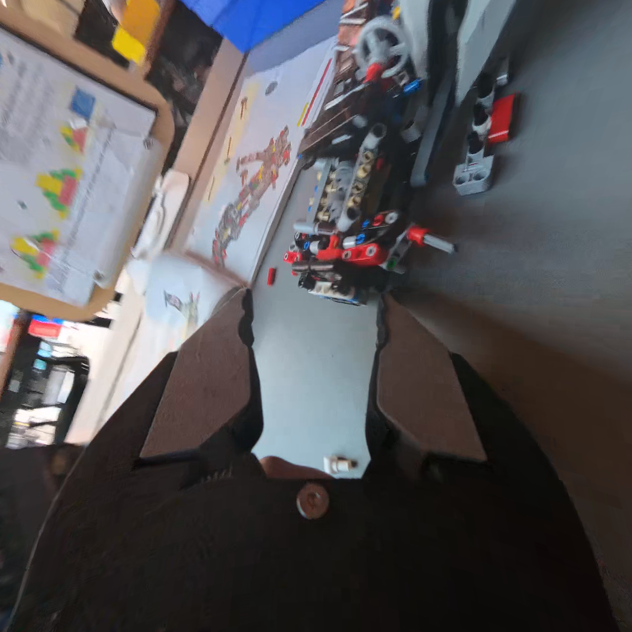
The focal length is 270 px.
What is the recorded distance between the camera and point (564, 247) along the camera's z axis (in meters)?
0.106

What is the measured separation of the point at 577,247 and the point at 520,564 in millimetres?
114

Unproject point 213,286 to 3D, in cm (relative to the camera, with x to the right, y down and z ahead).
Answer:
(-9.5, -2.7, 24.6)

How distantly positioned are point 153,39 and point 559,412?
5.951ft

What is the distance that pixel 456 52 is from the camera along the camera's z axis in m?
0.128

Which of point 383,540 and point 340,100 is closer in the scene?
point 383,540

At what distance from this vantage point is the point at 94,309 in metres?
0.377

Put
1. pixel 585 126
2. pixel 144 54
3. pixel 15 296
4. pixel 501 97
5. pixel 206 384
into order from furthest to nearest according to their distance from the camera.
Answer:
pixel 144 54 > pixel 15 296 > pixel 501 97 > pixel 585 126 > pixel 206 384

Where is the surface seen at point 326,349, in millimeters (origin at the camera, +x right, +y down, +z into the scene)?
(7, 22, 174)

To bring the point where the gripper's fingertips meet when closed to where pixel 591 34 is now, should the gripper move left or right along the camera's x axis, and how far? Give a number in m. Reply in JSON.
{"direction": "right", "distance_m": 0.122}

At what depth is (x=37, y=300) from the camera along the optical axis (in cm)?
35.8

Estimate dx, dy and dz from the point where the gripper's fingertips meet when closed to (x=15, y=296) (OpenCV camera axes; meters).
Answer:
(-0.399, -0.011, 0.200)

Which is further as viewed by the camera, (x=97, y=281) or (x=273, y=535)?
(x=97, y=281)

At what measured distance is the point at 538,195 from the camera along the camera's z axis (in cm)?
11.6

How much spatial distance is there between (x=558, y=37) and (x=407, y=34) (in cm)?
7.2

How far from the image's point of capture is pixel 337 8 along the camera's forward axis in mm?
260

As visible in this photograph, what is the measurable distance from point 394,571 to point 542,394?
95mm

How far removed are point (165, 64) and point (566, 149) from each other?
194.7 cm

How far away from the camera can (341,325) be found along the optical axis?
170 millimetres

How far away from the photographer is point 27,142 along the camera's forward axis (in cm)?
33.2

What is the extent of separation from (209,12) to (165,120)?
14.8 cm

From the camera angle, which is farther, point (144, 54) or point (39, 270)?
point (144, 54)

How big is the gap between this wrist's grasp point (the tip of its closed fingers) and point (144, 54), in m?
1.813

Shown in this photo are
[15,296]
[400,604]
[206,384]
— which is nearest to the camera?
[400,604]

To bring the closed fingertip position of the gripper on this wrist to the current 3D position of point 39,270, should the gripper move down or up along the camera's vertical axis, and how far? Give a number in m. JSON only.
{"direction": "up", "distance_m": 0.046}

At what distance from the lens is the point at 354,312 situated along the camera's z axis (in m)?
0.166

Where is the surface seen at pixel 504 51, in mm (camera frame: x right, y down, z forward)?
(100, -141, 141)
